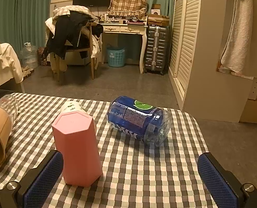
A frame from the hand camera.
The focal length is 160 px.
the surface at (41, 97)/the blue plastic bottle at (139, 123) closer to camera ... blue plastic bottle at (139, 123)
the surface at (124, 66)/the pink hexagonal cup at (76, 148) closer to camera ... pink hexagonal cup at (76, 148)
the surface at (26, 41)/the surface at (40, 3) closer to camera ... surface at (40, 3)
the surface at (141, 90)/the surface at (256, 119) closer to camera ... surface at (256, 119)
d(the pink hexagonal cup at (76, 148), the blue plastic bottle at (139, 123)) (m) ... 0.12
dist the surface at (124, 66) to the surface at (26, 41) (m) ... 2.33
camera depth of the surface at (119, 8) (m) ... 2.18
